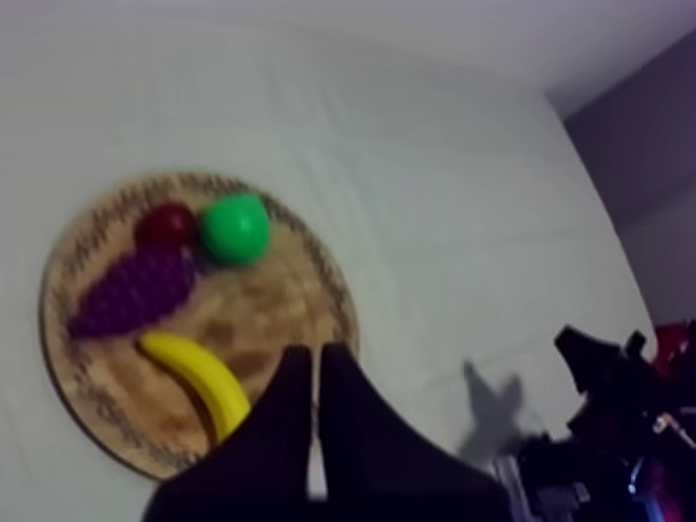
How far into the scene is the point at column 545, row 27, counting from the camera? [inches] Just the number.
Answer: 40.5
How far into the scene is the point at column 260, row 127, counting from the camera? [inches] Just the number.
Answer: 26.6
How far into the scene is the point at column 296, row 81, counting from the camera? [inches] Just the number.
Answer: 29.8
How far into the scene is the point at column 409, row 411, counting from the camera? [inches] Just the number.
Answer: 23.7
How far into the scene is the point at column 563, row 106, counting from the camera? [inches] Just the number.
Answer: 56.3
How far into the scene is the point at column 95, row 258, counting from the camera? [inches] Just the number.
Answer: 18.0
